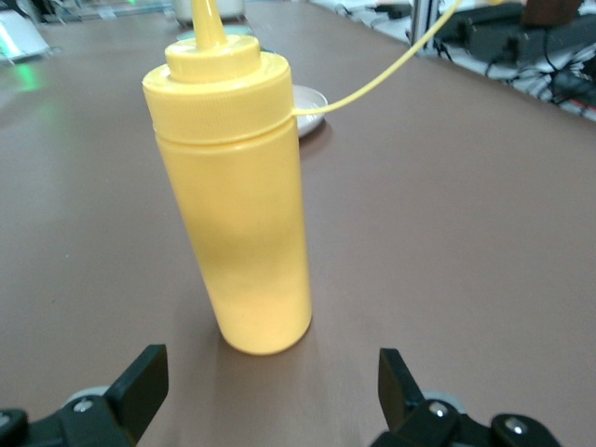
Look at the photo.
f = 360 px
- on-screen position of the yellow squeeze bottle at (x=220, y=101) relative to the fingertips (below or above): above
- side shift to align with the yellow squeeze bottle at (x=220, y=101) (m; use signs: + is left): +0.017
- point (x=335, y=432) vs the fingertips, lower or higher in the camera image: lower
